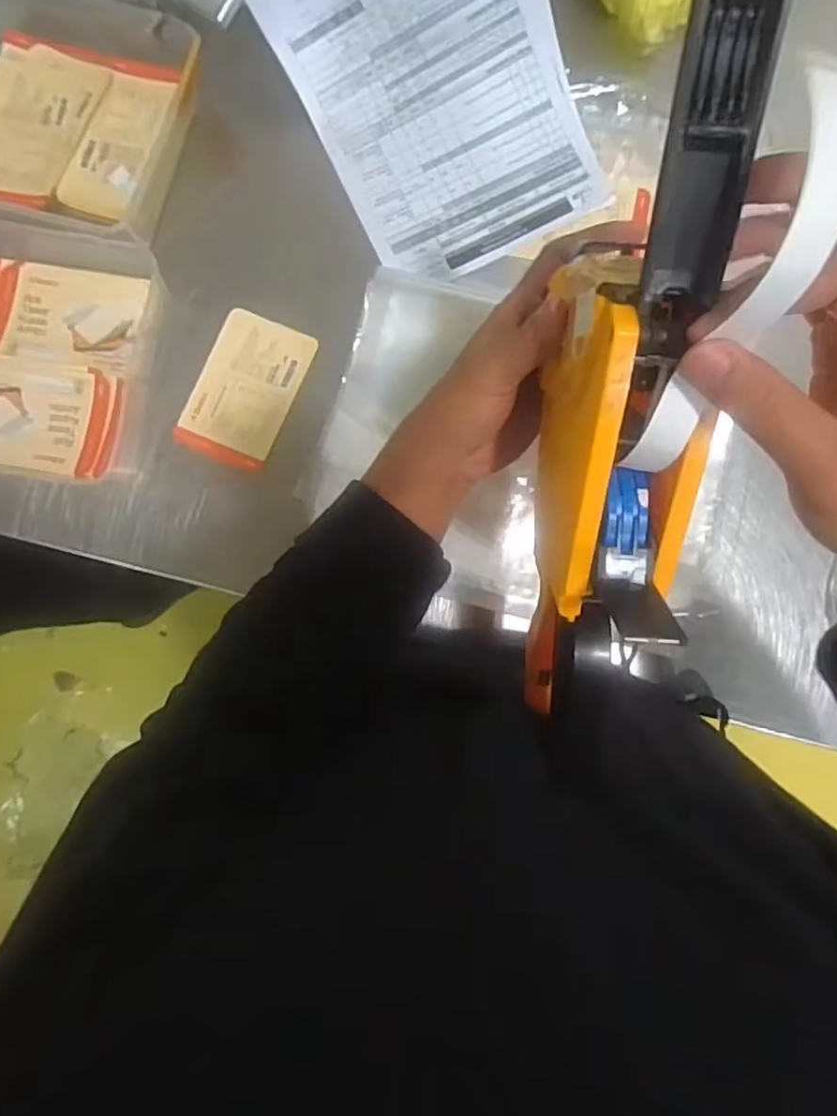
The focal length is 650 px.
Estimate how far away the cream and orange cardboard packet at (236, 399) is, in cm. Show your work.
Opposite edges: (276, 322), (213, 460)
True span ≈ 13.2 cm
Span in the image = √((276 − 213)² + (460 − 322)²) = 152 px
Distance from the camera = focal length × true span ÷ span in the image = 650 × 13.2 ÷ 152 = 56.4 cm
